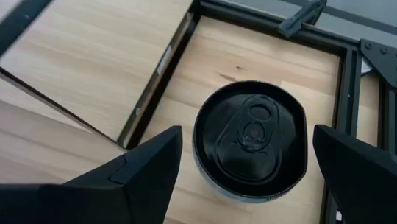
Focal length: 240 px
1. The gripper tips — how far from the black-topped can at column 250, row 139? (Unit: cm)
0.4 cm
